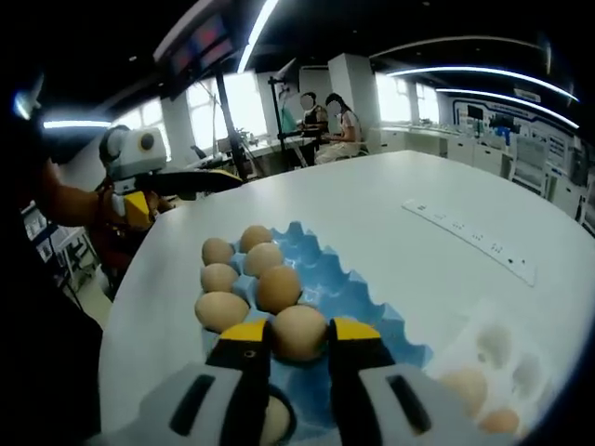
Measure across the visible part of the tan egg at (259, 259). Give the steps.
Real size: about 4.1 cm
Endpoints: (243, 269), (279, 249)
Apparent size = sqrt((279 - 243)^2 + (269 - 249)^2) = 41 px
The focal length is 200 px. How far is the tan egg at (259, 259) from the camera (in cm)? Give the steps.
Distance = focal length * real size / apparent size = 200 * 4.1 / 41 = 20.0 cm
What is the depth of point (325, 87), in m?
3.838
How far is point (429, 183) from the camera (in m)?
0.418
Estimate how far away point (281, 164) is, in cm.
207.1
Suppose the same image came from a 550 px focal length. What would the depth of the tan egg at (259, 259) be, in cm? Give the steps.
Distance = focal length * real size / apparent size = 550 * 4.1 / 41 = 55.0 cm
